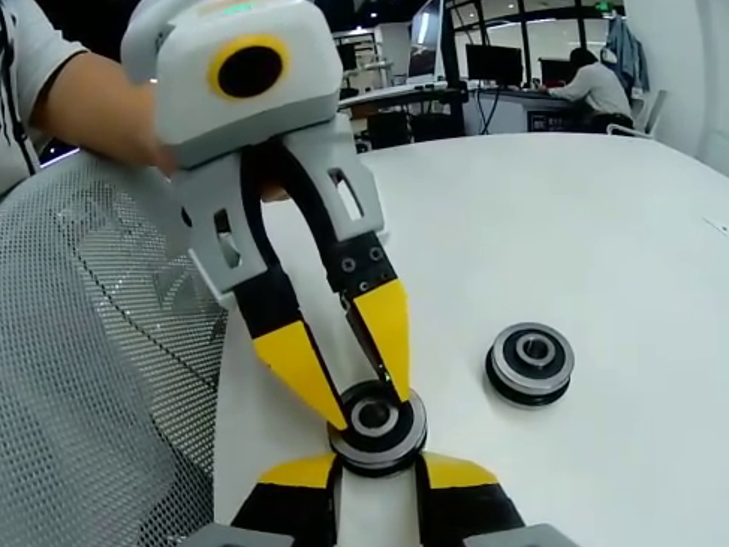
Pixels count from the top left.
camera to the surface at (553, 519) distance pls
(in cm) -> The depth is 7.8 centimeters.
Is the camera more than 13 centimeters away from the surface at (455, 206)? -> yes
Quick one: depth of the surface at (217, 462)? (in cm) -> The surface at (217, 462) sits about 12.6 centimeters away.
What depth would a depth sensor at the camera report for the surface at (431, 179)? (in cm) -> 39.8 centimeters or so.
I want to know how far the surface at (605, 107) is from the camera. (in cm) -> 126.7 centimeters from the camera.
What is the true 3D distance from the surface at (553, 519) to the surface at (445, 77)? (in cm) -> That's roughly 75.8 centimeters.
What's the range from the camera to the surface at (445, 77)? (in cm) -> Somewhere near 60.0 centimeters.
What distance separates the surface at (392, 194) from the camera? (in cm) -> Its depth is about 36.7 centimeters.
